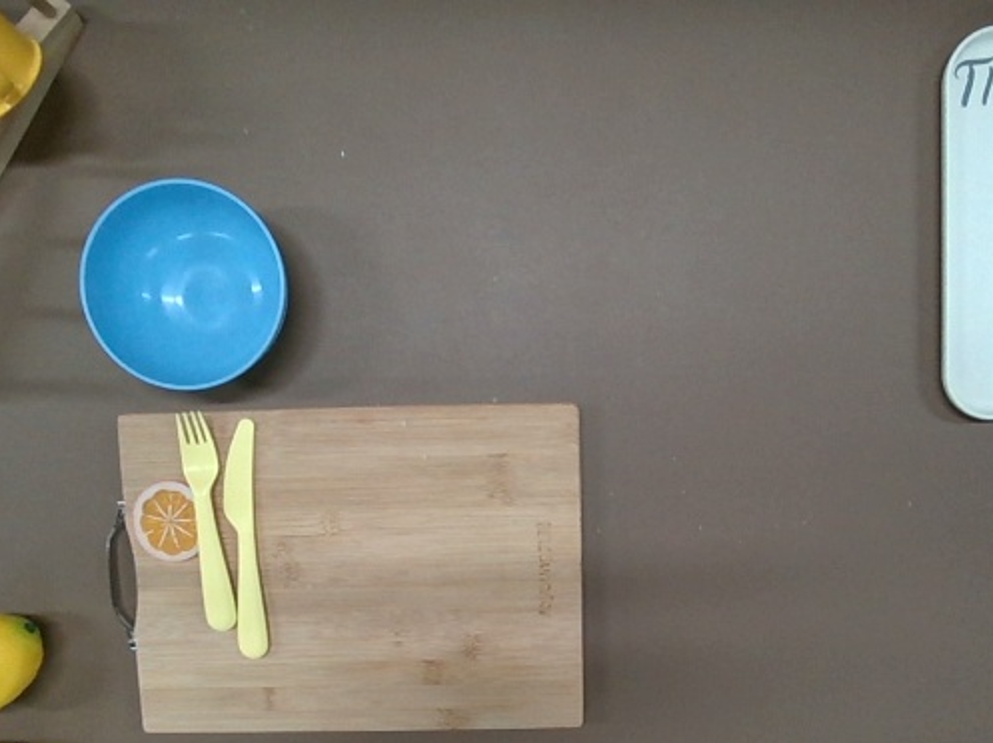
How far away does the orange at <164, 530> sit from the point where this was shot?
Approximately 55.8 centimeters

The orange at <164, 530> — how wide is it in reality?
Approximately 4.6 centimeters

